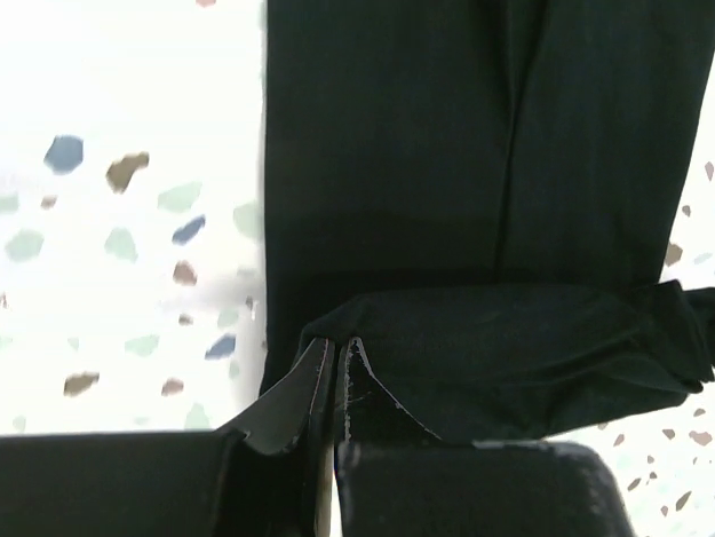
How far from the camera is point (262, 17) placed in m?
0.182

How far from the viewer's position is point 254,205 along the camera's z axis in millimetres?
200

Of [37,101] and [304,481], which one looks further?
[37,101]

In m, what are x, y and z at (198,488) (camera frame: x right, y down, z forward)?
(-0.011, 0.016, 0.031)

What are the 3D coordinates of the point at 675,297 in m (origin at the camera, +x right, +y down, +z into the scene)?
(0.173, 0.016, 0.237)

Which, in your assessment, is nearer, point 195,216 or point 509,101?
point 195,216

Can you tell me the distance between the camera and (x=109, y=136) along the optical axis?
0.580 feet

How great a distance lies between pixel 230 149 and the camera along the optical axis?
0.191 meters

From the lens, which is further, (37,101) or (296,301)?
(296,301)

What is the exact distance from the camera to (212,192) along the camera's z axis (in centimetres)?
19.4

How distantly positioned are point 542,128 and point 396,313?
0.120 metres

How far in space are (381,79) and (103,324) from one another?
0.534 feet

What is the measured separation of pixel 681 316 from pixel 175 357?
0.849ft

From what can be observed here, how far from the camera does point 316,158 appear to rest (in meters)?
0.200

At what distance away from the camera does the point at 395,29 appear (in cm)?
19.5

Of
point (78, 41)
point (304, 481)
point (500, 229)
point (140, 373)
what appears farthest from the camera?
point (500, 229)

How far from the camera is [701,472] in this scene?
0.360 m

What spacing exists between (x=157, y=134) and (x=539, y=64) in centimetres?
17.9

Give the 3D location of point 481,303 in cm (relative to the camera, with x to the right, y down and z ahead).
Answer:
(6.5, 1.9, 23.2)

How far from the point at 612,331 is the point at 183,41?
26.1 cm

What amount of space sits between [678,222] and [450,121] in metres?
0.182

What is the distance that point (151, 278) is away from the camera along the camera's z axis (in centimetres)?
19.5

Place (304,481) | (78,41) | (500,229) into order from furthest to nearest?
1. (500,229)
2. (78,41)
3. (304,481)
